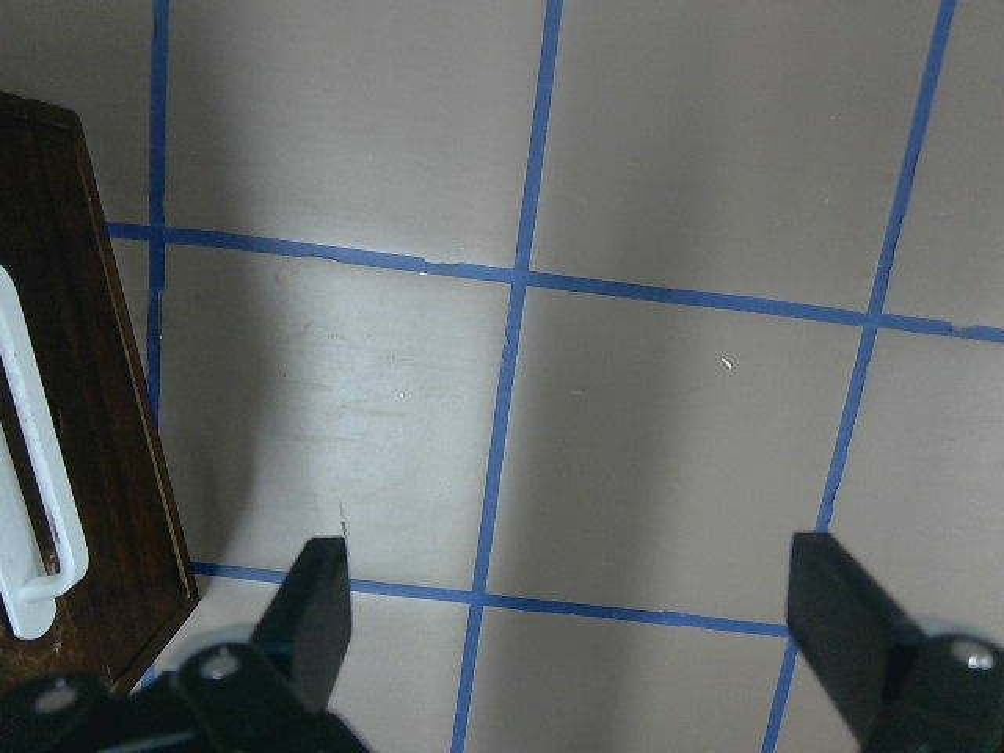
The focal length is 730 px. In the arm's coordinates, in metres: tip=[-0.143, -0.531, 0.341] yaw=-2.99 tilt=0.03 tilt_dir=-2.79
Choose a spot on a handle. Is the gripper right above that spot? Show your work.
Handle: at (29, 592)
Going straight down, the gripper lands at: (531, 330)
Error right in the picture ~ -0.241 m
Error up in the picture ~ -0.097 m
Picture right, in the arm's axes = (cos(yaw), sin(yaw)) = (cos(-2.99), sin(-2.99)) = (-0.989, -0.151)
Picture up, in the arm's axes = (-sin(yaw), cos(yaw)) = (0.151, -0.989)
Move = error right * picture right + error up * picture up = -0.241 * (-0.989, -0.151) + (-0.097) * (0.151, -0.989) = (0.224, 0.132) m
Goal = tip + move = (-0.143, -0.531) + (0.224, 0.132) = (0.081, -0.399) m
Length of the move = sqrt(0.224**2 + 0.132**2) = 0.260 m
Lined up (within 0.02 m)? 0.260 >= 0.02, so no
